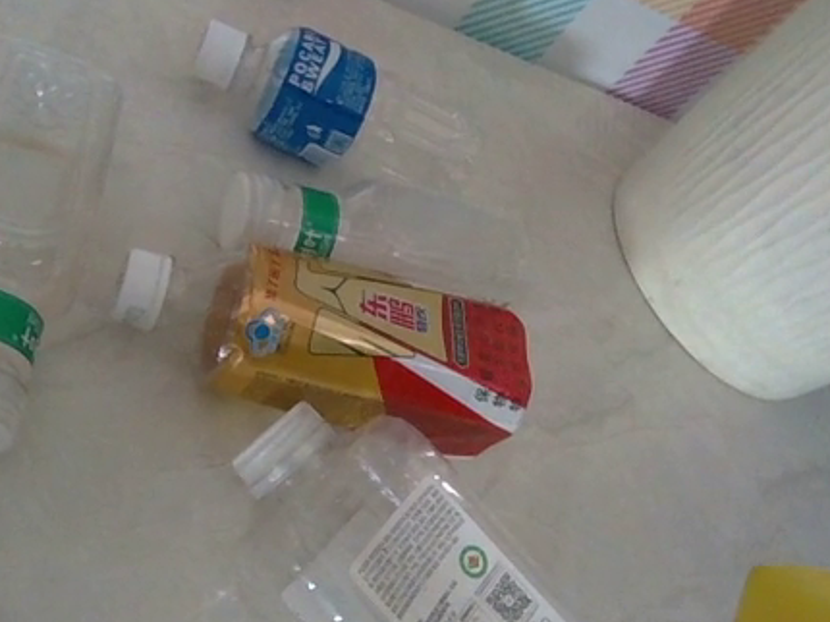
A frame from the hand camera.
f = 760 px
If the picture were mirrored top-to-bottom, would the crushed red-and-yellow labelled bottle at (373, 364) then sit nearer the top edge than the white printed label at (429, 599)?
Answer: no
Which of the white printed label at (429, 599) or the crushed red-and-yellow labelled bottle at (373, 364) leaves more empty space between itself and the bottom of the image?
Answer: the crushed red-and-yellow labelled bottle
